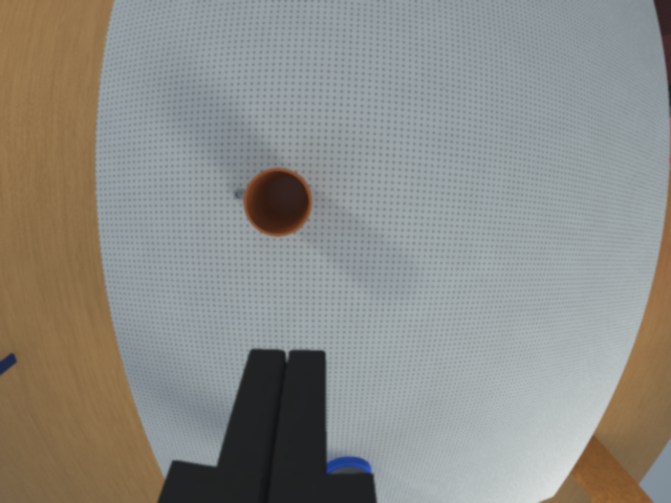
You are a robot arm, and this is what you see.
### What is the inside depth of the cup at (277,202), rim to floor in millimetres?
88

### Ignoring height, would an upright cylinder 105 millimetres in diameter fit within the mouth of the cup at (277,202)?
No

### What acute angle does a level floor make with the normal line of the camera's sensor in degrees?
76

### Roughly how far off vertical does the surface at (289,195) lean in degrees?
90

